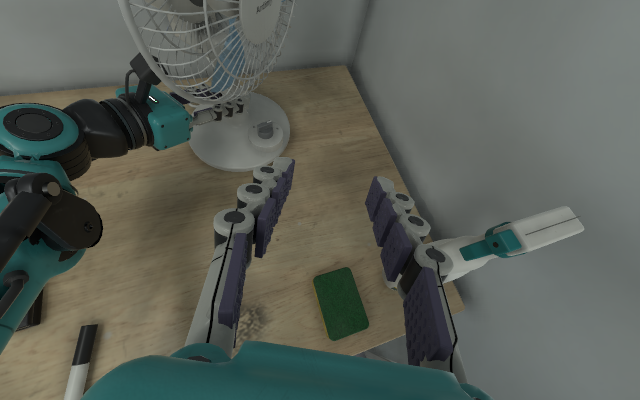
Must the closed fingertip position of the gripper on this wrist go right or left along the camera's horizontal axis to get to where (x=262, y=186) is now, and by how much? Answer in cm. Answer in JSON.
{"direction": "left", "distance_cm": 3.5}

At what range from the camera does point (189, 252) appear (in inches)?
15.77

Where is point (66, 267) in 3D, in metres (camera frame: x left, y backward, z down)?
(0.241, -0.227, 0.064)

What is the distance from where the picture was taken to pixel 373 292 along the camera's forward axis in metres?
0.413

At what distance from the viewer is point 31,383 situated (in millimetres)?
309

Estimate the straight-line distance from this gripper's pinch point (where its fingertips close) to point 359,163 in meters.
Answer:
0.389

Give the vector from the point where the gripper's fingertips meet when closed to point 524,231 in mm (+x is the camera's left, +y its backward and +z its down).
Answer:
(-151, -35, 28)

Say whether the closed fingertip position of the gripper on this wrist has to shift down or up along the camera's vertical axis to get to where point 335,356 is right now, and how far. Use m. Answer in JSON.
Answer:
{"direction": "down", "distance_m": 0.034}

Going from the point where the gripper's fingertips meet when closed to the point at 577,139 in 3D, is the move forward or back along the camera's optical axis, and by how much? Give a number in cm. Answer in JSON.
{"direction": "forward", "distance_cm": 9.8}

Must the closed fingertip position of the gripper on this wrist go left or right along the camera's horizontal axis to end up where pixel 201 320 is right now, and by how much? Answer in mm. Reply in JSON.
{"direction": "left", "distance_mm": 38}

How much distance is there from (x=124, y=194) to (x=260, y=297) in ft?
1.004

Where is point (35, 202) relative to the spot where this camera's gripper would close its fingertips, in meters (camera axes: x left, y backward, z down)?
(0.203, -0.015, 0.005)

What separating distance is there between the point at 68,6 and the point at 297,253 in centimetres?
56.0

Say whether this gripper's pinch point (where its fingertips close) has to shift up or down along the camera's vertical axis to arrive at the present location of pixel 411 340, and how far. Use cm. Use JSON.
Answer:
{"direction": "down", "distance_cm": 5.1}

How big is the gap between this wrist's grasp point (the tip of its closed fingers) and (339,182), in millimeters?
349

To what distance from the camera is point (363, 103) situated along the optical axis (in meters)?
0.601

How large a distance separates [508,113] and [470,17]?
0.143 metres

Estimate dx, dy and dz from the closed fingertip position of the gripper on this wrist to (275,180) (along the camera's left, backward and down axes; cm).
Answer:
(3.2, 1.8, -0.7)

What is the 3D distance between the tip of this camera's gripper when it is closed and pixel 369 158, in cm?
40.6

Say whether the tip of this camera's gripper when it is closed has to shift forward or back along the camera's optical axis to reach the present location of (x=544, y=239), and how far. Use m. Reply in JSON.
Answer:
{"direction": "forward", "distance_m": 0.036}
